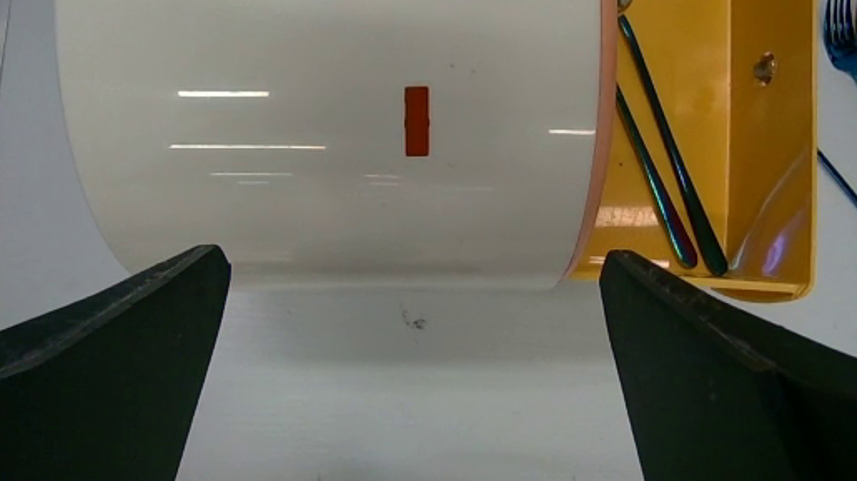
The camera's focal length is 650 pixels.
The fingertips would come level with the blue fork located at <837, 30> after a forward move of 30.0 centimetres.
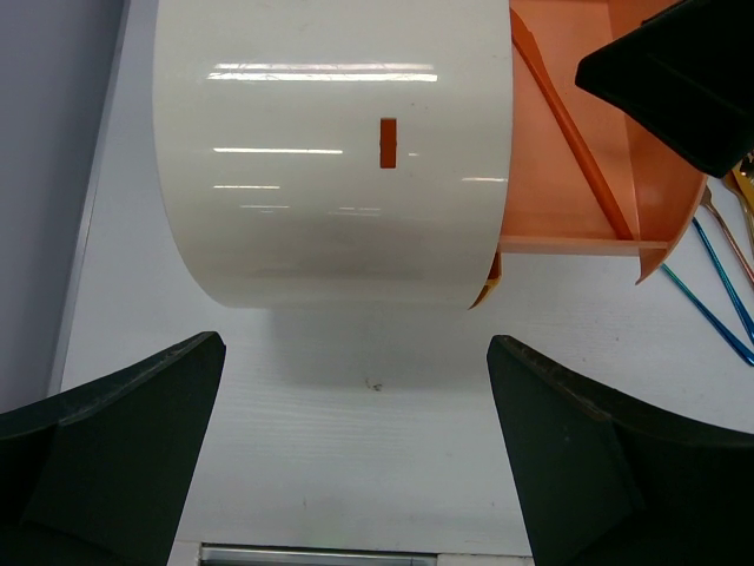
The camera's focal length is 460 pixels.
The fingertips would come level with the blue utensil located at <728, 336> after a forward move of 16.1 centimetres.
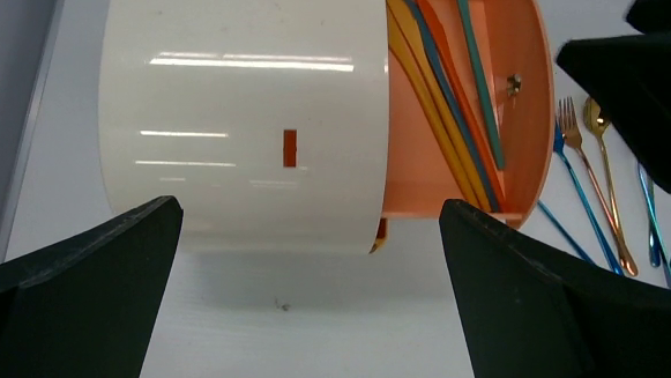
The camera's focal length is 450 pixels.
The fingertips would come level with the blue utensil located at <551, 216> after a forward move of 18.7 centimetres.
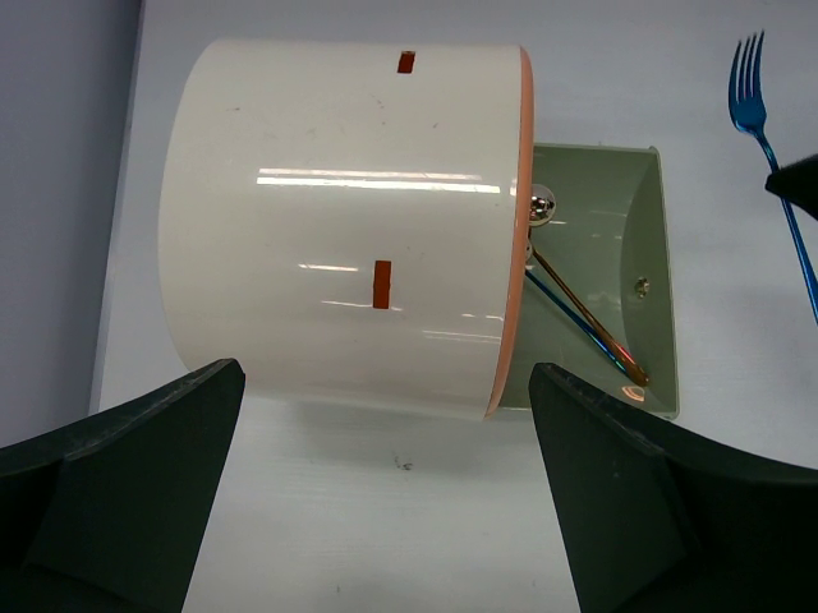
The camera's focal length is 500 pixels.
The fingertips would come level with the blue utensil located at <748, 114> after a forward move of 20.9 centimetres.
